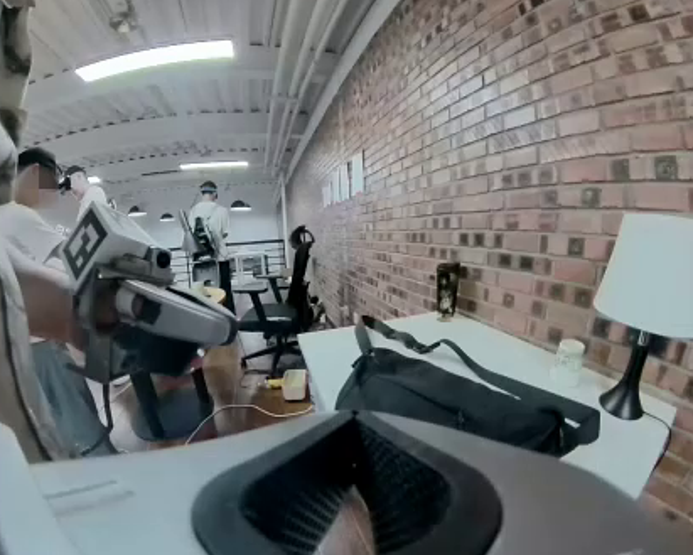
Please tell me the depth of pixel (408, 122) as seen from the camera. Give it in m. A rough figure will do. around 1.12 m
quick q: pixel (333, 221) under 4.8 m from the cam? yep
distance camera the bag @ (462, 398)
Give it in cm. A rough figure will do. around 35 cm
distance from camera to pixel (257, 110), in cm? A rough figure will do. around 348 cm
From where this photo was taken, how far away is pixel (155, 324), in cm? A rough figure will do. around 18 cm
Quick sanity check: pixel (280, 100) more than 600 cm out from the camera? nope
